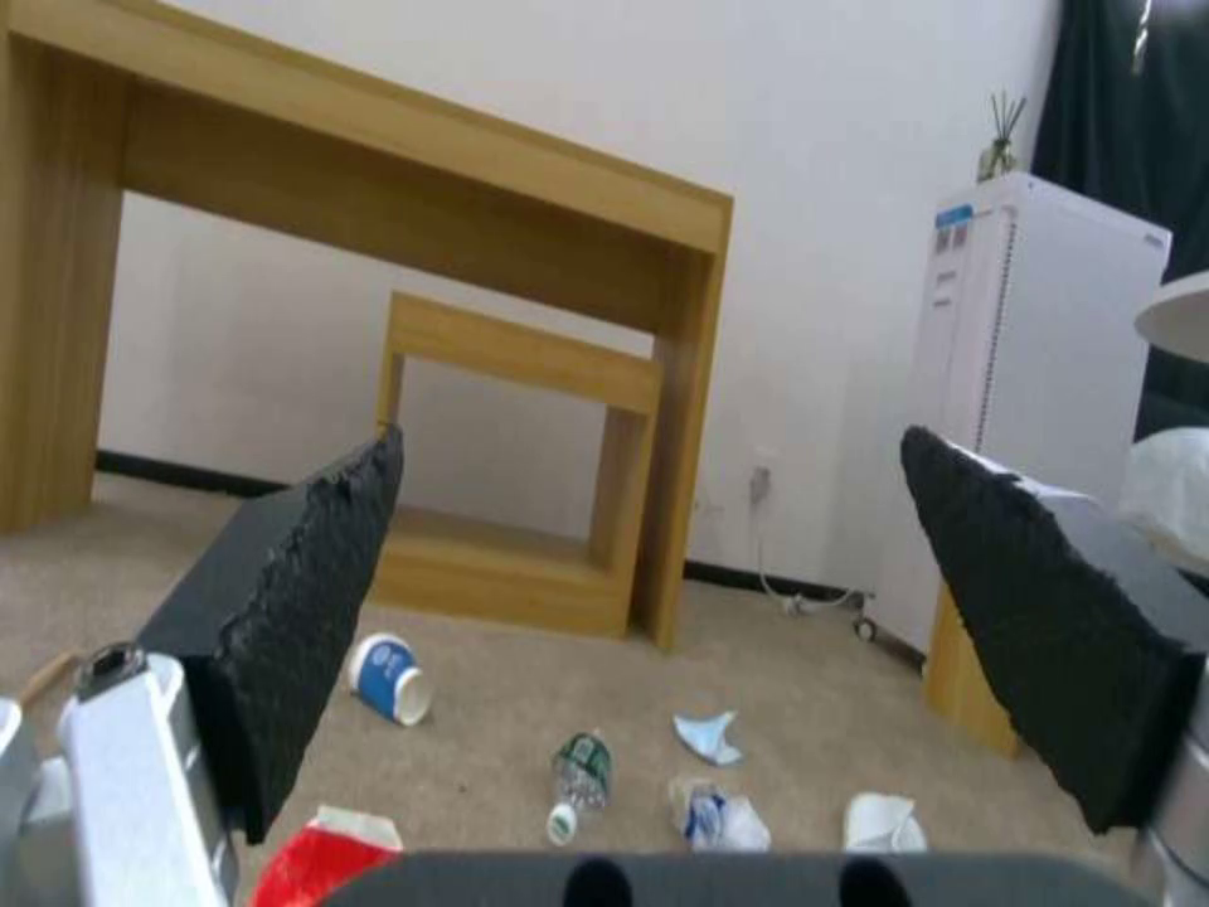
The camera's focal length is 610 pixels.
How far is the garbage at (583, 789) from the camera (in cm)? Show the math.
Real size ≈ 7.3 cm
Edges: (555, 787), (608, 791)
Size in pixels = √((608 − 555)² + (791 − 787)²) = 53 px
Depth = focal length × real size / size in pixels = 610 × 7.3 / 53 = 84.0 cm
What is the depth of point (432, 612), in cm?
130.2
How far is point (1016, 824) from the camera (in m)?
1.049
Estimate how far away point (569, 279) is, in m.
1.634
